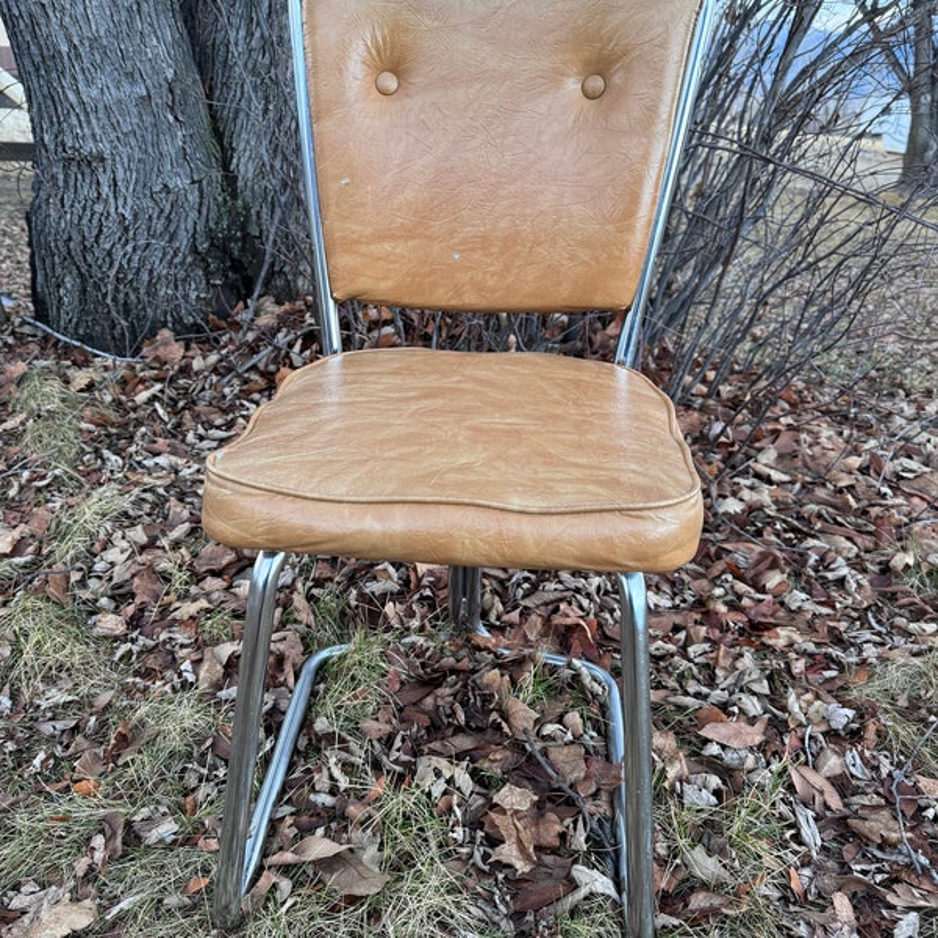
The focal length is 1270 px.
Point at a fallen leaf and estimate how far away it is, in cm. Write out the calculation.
Pixel: (308, 851)
Edges: (268, 860), (350, 844)
Span in pixels = sqrt((350 - 268)^2 + (860 - 844)^2) = 84 px
Real span: about 8.6 cm
Distance = focal length * real span / span in pixels = 1270 * 8.6 / 84 = 130.0 cm
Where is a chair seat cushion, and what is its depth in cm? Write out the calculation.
Pixel: (461, 466)
Edges: (208, 461), (696, 476)
Span in pixels = sqrt((696 - 208)^2 + (476 - 461)^2) = 488 px
Real span: about 41.2 cm
Distance = focal length * real span / span in pixels = 1270 * 41.2 / 488 = 107.2 cm
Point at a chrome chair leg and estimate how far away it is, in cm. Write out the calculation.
Pixel: (246, 737)
Edges: (224, 927), (268, 552)
Span in pixels = sqrt((268 - 224)^2 + (927 - 552)^2) = 378 px
Real span: about 33.9 cm
Distance = focal length * real span / span in pixels = 1270 * 33.9 / 378 = 113.9 cm
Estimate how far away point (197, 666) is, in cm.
153.6
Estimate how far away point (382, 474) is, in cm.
105.7
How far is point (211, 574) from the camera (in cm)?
168.9
